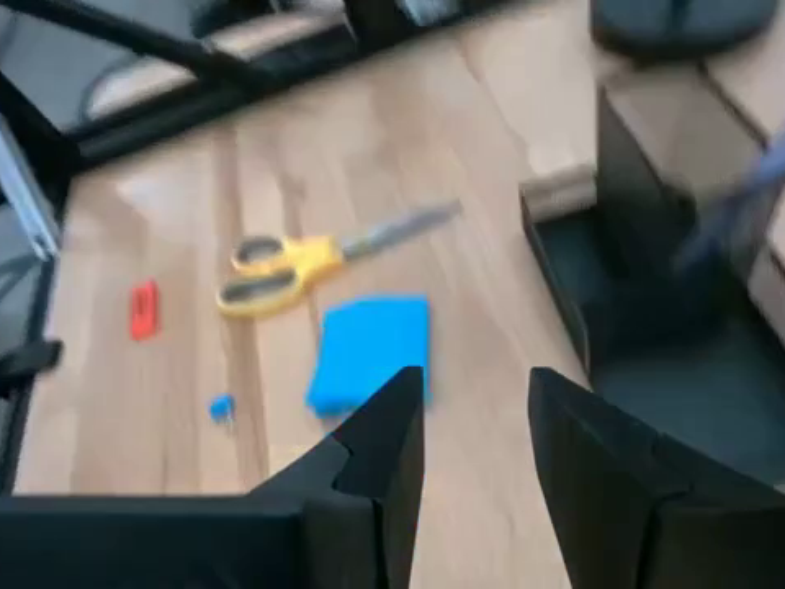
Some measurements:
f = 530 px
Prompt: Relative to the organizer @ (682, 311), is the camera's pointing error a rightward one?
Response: no

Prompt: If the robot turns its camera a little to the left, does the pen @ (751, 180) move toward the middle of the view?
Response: no

